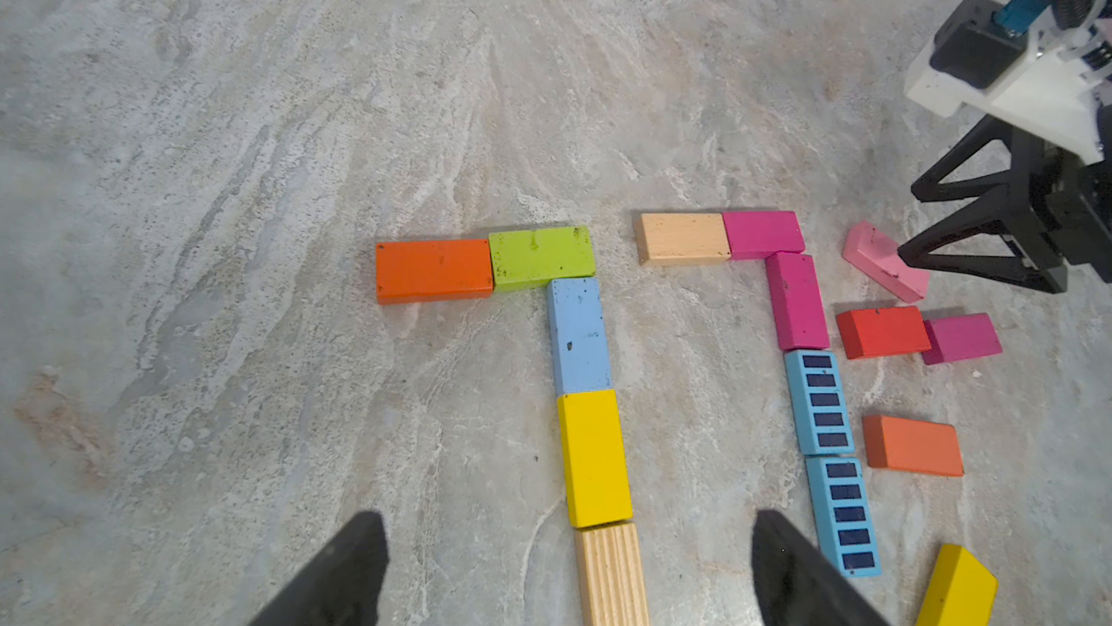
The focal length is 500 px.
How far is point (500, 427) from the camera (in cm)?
26.6
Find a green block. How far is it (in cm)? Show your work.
Location: (544, 254)
Opposite edges: (493, 262), (592, 251)
Apparent size = sqrt((592 - 493)^2 + (262 - 251)^2) = 100 px
Real size: about 5.9 cm
Distance = focal length * real size / apparent size = 500 * 5.9 / 100 = 29.5 cm
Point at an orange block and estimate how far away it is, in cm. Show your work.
Location: (425, 270)
Opposite edges: (376, 273), (492, 269)
Apparent size = sqrt((492 - 376)^2 + (273 - 269)^2) = 116 px
Real size: about 6.0 cm
Distance = focal length * real size / apparent size = 500 * 6.0 / 116 = 25.9 cm
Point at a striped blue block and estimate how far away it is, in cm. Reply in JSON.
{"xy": [837, 487], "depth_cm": 29.2}
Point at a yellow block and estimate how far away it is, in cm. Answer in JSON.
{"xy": [956, 608], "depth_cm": 28.4}
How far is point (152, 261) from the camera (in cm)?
25.2
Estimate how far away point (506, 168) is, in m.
0.321
